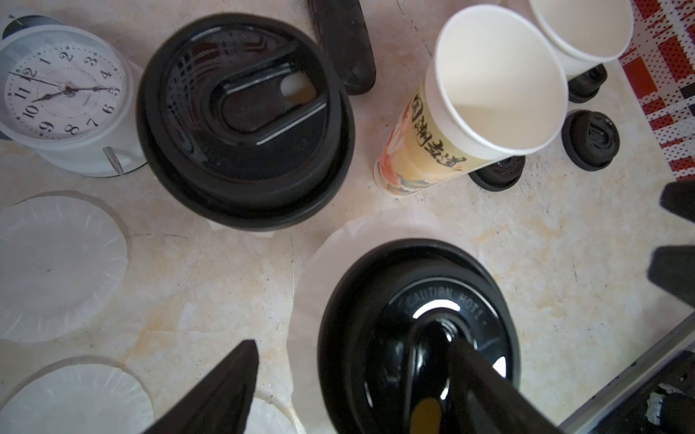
Assuming camera axes x right, y down, z forward, what's the position vector of the cup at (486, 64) with respect to the gripper fingertips, in centimetres?

[9.3, -14.7, 7.3]

To reach the white alarm clock, what x, y, z offset in centimetres should be added to the fingertip position? Axes are the camera's: x right, y down, z forward.

[-24.2, -15.6, 11.4]

